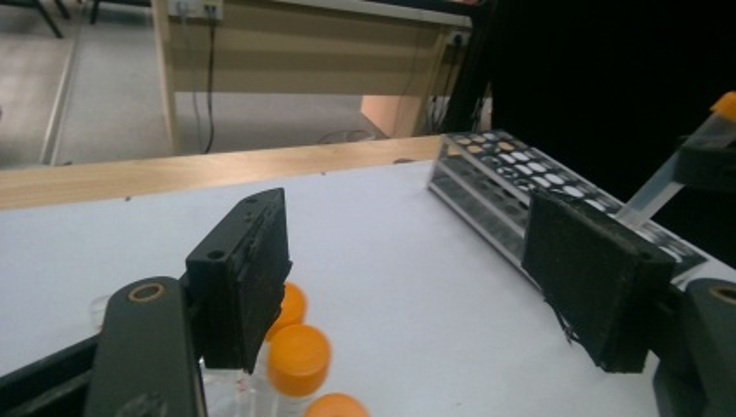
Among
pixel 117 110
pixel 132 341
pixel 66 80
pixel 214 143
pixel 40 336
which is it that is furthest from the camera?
pixel 66 80

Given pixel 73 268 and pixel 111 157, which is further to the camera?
pixel 111 157

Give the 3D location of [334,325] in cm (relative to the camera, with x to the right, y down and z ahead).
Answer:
(-2.4, 8.6, 27.7)

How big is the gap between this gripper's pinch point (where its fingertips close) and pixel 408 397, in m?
0.179

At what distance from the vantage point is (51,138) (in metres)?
1.584

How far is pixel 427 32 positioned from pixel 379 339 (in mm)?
1622

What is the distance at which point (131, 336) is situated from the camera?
5.4 cm

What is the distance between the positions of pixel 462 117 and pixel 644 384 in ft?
4.522

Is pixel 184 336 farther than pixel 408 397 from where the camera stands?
No

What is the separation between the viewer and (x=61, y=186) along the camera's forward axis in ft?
1.205

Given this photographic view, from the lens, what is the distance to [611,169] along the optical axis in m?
1.106

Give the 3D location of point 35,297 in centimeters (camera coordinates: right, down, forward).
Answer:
(-22.0, 5.9, 24.8)

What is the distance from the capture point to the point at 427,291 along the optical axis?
0.324 meters

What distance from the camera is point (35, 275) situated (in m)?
0.261

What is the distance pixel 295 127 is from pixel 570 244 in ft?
6.871

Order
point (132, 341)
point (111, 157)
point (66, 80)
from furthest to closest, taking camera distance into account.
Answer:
point (66, 80) → point (111, 157) → point (132, 341)

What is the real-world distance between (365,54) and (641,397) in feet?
5.066

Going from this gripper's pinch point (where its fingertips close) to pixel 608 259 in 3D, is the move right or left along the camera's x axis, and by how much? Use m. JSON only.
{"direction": "right", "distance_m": 0.037}

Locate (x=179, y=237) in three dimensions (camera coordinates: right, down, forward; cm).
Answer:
(-15.9, 2.4, 31.9)

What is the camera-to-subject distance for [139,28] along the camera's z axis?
122.30 inches

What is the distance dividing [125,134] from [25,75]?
34.14 inches

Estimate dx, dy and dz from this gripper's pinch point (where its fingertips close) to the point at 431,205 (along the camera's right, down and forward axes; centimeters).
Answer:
(6.3, -0.5, 32.2)

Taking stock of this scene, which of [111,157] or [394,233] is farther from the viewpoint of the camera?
[111,157]

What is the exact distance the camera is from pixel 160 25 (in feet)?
4.125

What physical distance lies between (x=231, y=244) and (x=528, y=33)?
4.921 ft

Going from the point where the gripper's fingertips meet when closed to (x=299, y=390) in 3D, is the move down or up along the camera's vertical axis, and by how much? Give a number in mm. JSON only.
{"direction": "down", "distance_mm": 55}

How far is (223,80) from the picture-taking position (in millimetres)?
1421
